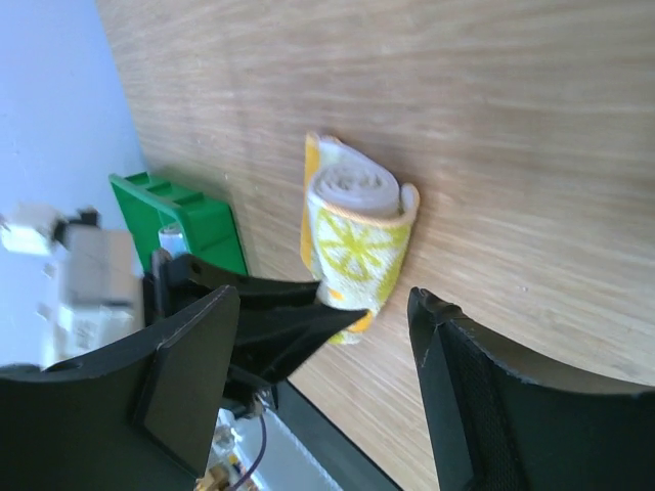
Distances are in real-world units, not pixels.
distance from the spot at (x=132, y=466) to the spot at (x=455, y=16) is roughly 8 inches
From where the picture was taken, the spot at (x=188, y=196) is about 18 inches away.
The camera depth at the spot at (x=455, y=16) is 7 inches.
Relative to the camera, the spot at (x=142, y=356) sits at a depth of 3 inches.
